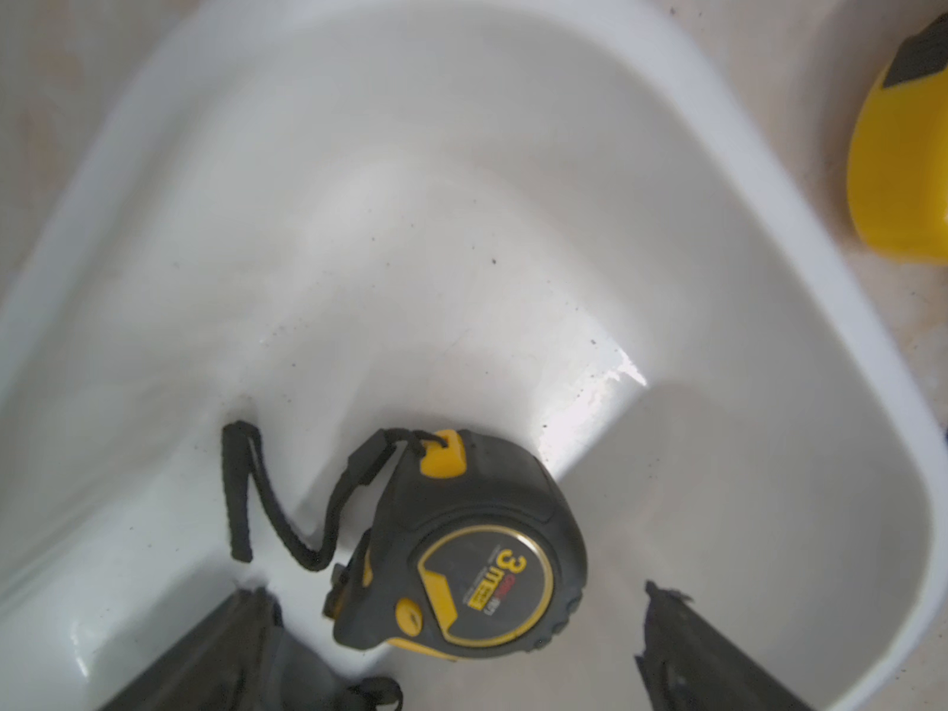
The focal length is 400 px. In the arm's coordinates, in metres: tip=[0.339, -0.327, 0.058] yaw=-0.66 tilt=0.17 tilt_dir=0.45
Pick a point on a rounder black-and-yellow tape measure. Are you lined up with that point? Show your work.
Rounder black-and-yellow tape measure: at (463, 576)
Spot straight below the gripper: (438, 582)
Error right in the picture ≈ 0.006 m
Error up in the picture ≈ 0.002 m
Picture right, in the arm's axes = (cos(yaw), sin(yaw)) = (cos(-0.66), sin(-0.66)) = (0.790, -0.613)
Picture up, in the arm's axes = (-sin(yaw), cos(yaw)) = (0.613, 0.790)
Move = error right * picture right + error up * picture up = 0.006 * (0.790, -0.613) + 0.002 * (0.613, 0.790) = (0.006, -0.002) m
New position = tip + move = (0.339, -0.327) + (0.006, -0.002) = (0.345, -0.329) m
Length of the move = sqrt(0.006^2 + (-0.002)^2) = 0.006 m
Lined up (within 0.02 m)? 0.006 < 0.02, so yes
